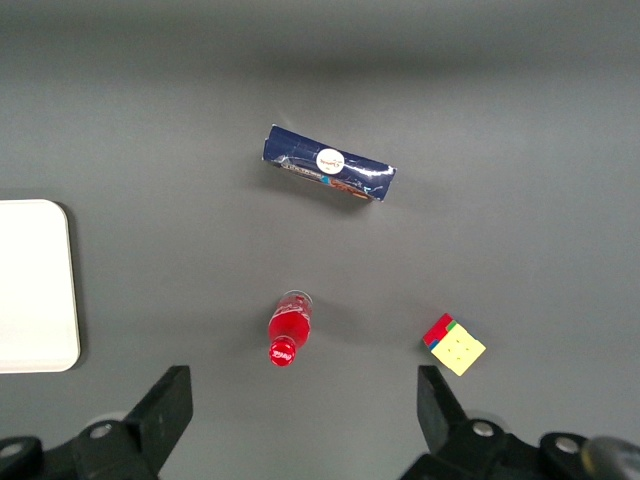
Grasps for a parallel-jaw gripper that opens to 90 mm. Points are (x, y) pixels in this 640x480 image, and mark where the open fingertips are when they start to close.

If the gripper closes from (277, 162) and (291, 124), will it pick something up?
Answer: No

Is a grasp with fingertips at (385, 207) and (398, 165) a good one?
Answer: No

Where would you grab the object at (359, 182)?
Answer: [[321, 185], [336, 142]]

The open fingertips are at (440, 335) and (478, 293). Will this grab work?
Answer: No

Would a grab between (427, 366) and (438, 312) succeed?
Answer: No

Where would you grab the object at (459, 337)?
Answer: [[445, 368], [452, 313]]

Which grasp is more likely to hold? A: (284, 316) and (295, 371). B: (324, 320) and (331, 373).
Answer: A

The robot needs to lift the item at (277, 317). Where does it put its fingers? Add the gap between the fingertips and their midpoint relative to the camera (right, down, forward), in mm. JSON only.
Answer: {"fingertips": [[259, 325], [314, 352]], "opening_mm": 70, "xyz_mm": [-42, 112, 438]}

